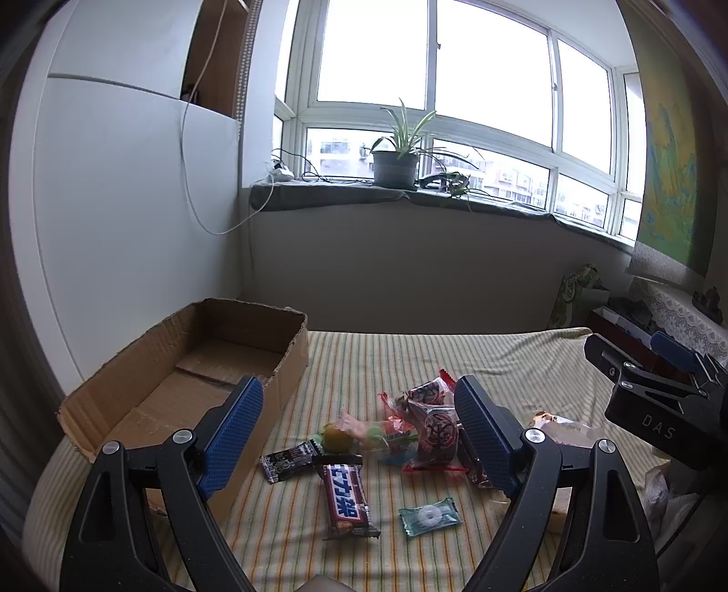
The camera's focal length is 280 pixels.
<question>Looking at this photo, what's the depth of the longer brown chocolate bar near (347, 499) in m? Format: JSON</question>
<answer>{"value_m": 0.163}</answer>
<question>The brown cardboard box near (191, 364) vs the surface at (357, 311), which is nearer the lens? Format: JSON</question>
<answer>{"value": "brown cardboard box near (191, 364)"}</answer>
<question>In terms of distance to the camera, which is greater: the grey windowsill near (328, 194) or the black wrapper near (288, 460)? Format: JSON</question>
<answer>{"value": "grey windowsill"}</answer>
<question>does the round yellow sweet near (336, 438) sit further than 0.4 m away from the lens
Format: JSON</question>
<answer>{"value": false}</answer>
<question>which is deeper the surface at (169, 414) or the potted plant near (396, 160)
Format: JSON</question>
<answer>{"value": "potted plant near (396, 160)"}</answer>
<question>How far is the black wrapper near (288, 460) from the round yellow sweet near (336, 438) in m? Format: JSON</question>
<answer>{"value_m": 0.046}</answer>
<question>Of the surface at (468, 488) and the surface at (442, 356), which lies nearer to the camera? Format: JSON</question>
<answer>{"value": "surface at (468, 488)"}</answer>
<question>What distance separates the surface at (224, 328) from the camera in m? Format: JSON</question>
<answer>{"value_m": 0.352}</answer>
